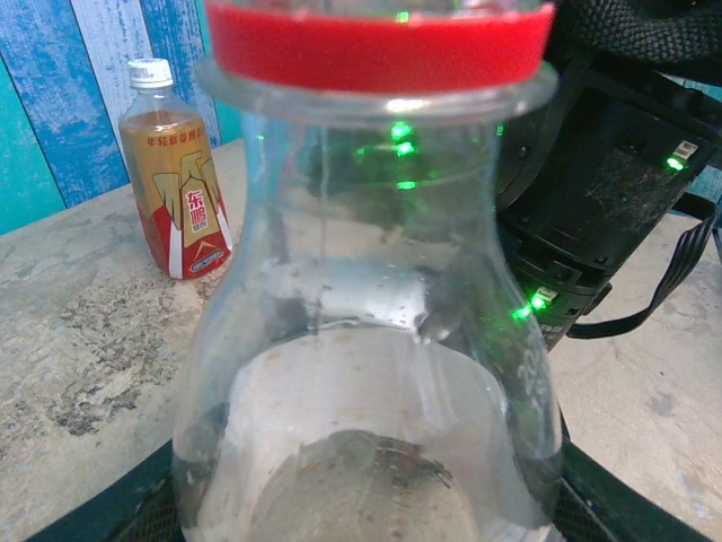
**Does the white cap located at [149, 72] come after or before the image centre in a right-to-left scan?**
after

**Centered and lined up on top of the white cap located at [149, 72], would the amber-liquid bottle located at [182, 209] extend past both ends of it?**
yes

